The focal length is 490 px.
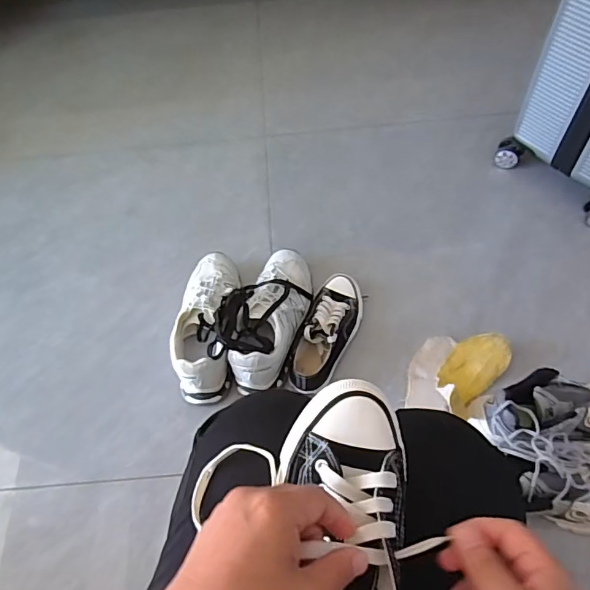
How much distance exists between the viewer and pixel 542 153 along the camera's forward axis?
102.7 centimetres

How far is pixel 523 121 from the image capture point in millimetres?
1038

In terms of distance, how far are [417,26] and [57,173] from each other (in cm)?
112.2

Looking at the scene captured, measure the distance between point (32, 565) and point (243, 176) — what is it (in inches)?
33.04

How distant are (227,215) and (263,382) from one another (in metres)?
0.433

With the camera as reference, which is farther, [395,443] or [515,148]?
[515,148]

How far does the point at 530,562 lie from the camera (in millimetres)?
299

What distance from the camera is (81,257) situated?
1.020 metres

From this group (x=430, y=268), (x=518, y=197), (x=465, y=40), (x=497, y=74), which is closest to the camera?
(x=430, y=268)

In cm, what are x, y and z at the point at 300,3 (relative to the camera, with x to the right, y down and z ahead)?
(1.9, -93.3, 157.3)

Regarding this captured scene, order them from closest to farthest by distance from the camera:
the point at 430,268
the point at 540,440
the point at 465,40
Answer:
the point at 540,440 → the point at 430,268 → the point at 465,40

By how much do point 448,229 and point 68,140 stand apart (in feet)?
3.107

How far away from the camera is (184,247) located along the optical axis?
40.28 inches

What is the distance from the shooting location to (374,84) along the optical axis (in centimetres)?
131.5

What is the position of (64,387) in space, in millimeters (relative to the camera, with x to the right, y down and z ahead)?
(-408, 164, 870)

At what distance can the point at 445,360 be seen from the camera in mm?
855

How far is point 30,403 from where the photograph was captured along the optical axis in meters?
0.859

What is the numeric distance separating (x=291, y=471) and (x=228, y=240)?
744mm

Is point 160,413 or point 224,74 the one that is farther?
point 224,74

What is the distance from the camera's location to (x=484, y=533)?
0.321 m

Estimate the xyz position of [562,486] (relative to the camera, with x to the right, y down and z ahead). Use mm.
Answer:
(363, 260, 666)

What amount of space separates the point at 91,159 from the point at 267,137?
0.436 m
